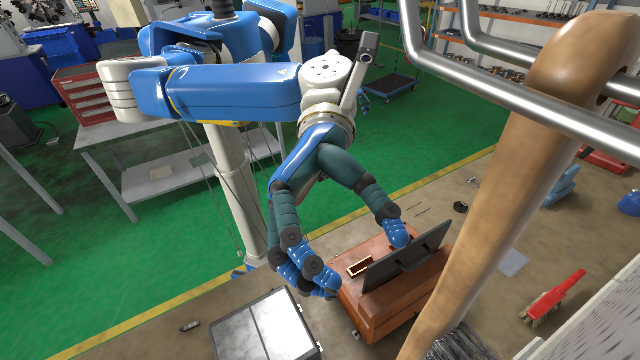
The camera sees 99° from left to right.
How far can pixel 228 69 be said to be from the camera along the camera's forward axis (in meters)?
0.37

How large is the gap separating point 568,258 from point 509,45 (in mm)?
1342

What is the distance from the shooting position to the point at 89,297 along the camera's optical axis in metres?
1.90

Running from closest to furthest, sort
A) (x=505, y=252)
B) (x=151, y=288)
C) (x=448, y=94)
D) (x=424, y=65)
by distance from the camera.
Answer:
(x=424, y=65) < (x=505, y=252) < (x=151, y=288) < (x=448, y=94)

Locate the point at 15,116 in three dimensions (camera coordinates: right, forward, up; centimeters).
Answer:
(-378.6, 344.3, 78.9)

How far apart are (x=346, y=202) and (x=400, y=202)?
1.16 metres

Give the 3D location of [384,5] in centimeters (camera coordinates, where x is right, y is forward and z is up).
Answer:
(225.5, 968.1, 610.0)

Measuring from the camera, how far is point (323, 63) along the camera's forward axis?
0.33 meters

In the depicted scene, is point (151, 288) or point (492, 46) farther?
point (151, 288)

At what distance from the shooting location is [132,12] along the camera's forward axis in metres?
4.11

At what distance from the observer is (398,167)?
9.114 ft

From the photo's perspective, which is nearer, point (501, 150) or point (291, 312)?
point (501, 150)

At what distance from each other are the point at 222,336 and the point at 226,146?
0.70 metres

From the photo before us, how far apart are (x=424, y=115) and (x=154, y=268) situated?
10.902ft

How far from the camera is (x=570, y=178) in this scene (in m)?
1.18

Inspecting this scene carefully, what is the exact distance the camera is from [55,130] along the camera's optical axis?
12.551ft

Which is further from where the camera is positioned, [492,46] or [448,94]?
[448,94]

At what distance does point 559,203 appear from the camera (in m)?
1.24

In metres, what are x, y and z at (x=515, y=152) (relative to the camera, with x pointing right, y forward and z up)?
(0.050, 0.071, 0.007)

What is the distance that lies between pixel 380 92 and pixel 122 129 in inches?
117.34

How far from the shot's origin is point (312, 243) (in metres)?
1.16

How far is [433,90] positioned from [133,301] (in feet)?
14.04

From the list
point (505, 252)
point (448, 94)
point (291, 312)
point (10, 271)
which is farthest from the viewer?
point (448, 94)
